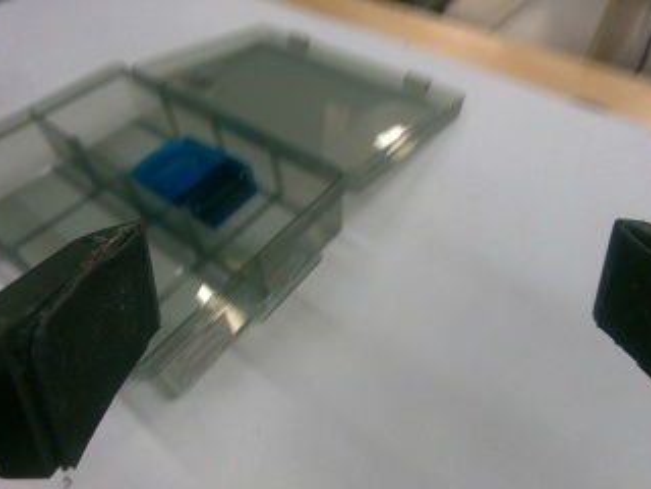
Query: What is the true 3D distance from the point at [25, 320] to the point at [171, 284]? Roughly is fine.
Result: approximately 181 mm
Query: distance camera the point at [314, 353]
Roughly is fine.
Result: approximately 206 mm
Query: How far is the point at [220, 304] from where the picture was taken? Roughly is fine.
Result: approximately 182 mm
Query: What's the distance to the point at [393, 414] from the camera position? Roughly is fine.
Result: approximately 185 mm
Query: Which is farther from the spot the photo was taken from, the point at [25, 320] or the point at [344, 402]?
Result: the point at [344, 402]
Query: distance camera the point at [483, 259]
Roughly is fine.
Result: approximately 233 mm
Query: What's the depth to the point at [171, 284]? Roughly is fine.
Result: approximately 233 mm
